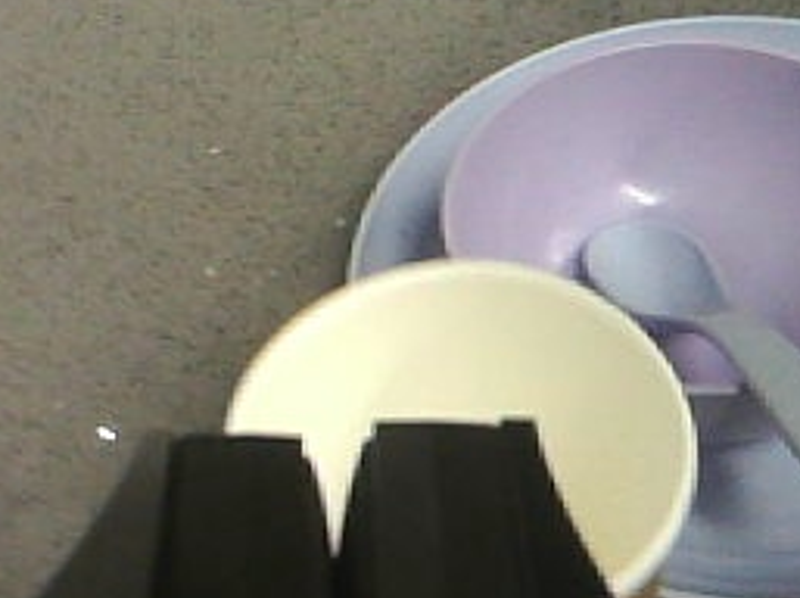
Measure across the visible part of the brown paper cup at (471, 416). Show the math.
Physical size ≈ 9.6 cm
Endpoints: (242, 377), (696, 455)
Apparent size = √((696 - 242)² + (455 - 377)²) = 461 px
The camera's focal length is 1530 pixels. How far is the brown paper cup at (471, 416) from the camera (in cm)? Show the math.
Distance from the camera = focal length · physical size / apparent size = 1530 · 9.6 / 461 = 31.9 cm
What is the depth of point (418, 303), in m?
0.34
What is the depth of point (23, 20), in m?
0.64
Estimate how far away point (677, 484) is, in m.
0.30
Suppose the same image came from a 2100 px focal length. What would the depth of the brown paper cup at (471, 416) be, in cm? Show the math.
Distance from the camera = focal length · physical size / apparent size = 2100 · 9.6 / 461 = 43.7 cm
